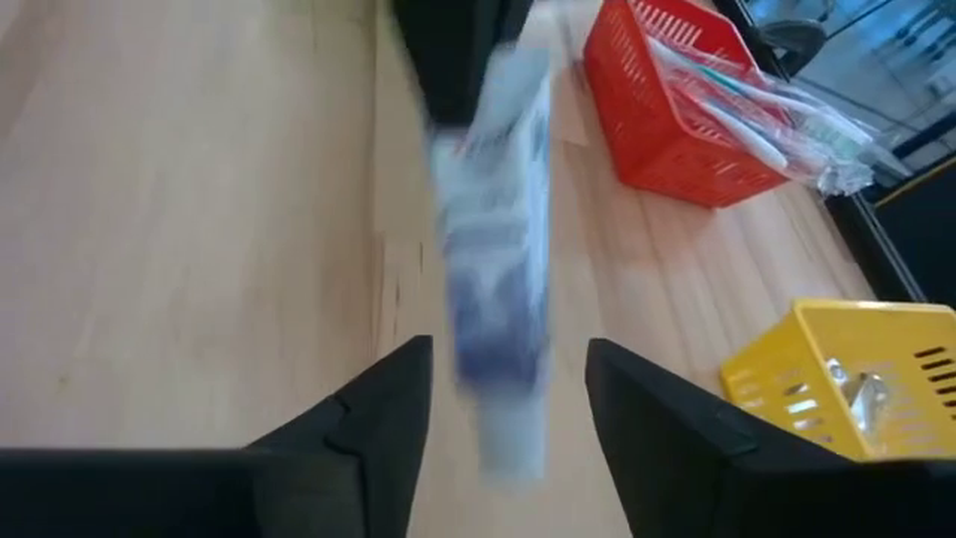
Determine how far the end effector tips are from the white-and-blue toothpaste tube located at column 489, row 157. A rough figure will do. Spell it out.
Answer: five centimetres
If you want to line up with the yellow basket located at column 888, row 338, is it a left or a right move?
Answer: right
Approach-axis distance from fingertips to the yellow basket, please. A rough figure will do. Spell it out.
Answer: fifteen centimetres
